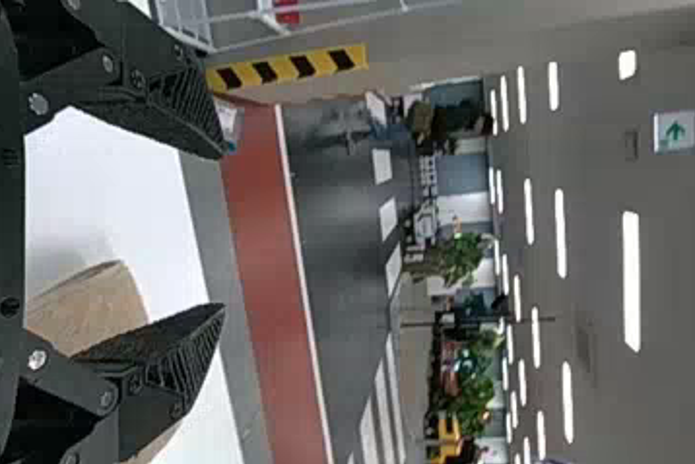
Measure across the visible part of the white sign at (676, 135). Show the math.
Real span ≈ 23.6 cm
Edge pixels: (676, 111), (676, 150)
Span in the image = 150 - 111 = 39 px
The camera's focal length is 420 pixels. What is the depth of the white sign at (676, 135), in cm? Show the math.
Depth = focal length × real span / span in the image = 420 × 23.6 / 39 = 254.2 cm
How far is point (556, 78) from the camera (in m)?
5.71
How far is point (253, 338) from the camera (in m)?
2.31
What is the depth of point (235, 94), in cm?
229.5
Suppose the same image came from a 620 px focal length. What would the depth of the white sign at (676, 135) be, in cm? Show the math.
Depth = focal length × real span / span in the image = 620 × 23.6 / 39 = 375.2 cm
